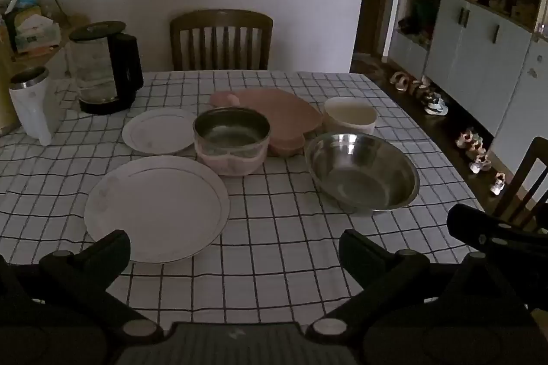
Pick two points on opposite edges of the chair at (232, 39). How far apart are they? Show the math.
True size ~ 44.7 cm
Edge pixels: (170, 40), (271, 39)
Size in pixels = sqrt((271 - 170)**2 + (40 - 39)**2) = 101 px
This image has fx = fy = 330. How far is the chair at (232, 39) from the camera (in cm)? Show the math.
Depth = focal length * true size / size in pixels = 330 * 44.7 / 101 = 146.0 cm
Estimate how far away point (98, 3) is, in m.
1.25
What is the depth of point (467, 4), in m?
1.79
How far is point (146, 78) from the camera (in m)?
0.81
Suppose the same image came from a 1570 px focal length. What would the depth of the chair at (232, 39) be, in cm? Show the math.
Depth = focal length * true size / size in pixels = 1570 * 44.7 / 101 = 694.8 cm
